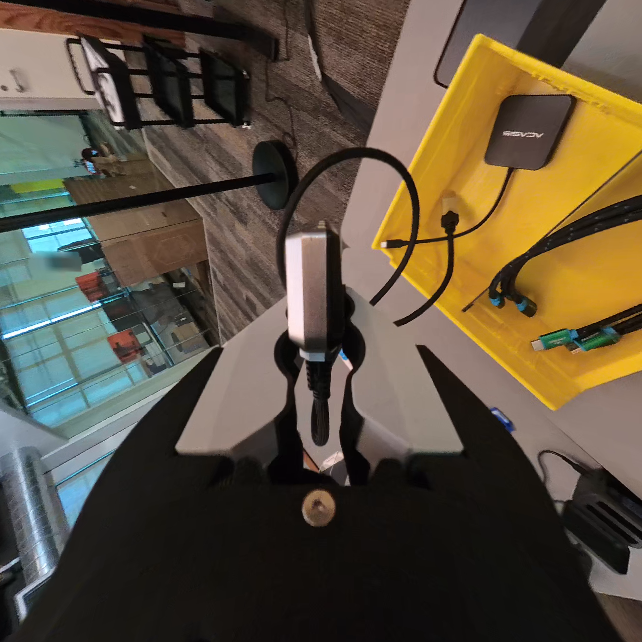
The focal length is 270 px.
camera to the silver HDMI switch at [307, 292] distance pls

0.3 feet

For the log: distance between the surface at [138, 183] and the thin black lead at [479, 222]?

12.4 feet

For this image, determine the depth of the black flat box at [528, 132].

0.9 feet

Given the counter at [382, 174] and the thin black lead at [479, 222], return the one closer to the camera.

the thin black lead

